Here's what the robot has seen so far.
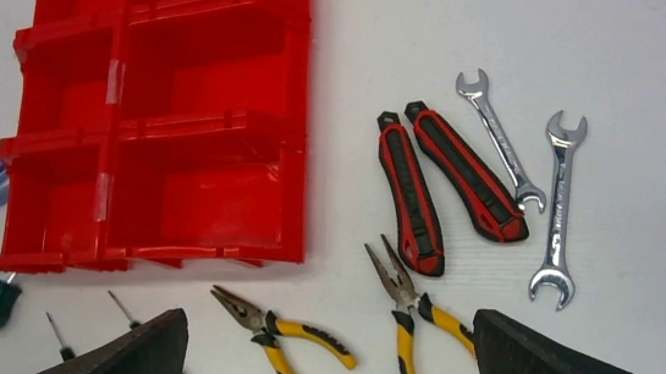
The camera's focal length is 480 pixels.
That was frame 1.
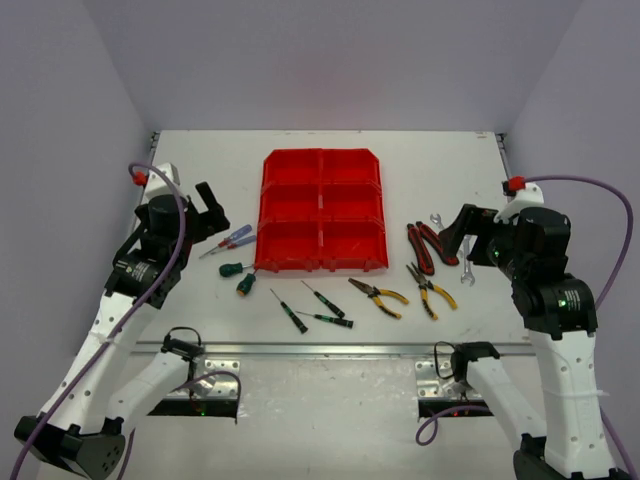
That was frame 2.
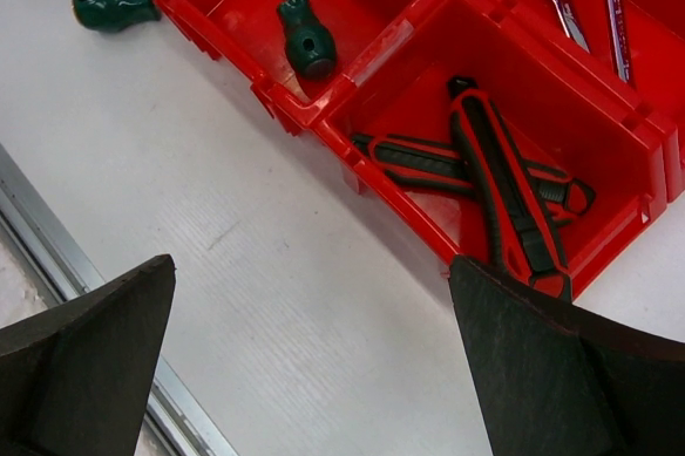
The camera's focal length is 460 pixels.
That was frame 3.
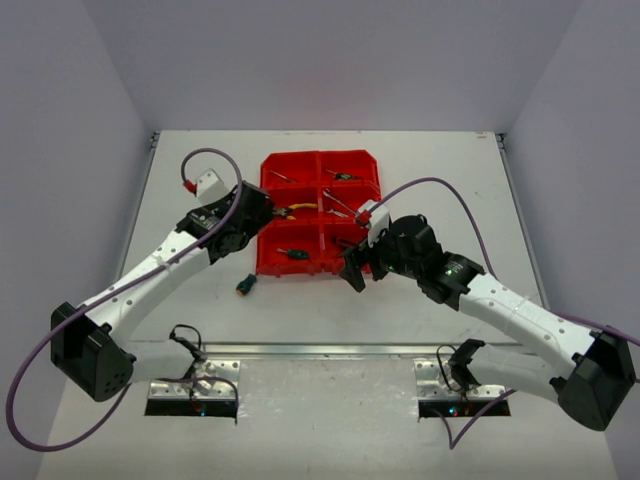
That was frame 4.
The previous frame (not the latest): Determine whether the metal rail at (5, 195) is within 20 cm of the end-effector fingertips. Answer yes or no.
No

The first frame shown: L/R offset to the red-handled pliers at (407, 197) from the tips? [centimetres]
About 6.9 cm right, I think.

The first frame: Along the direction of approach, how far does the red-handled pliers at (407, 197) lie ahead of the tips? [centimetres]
Something like 23.2 cm.

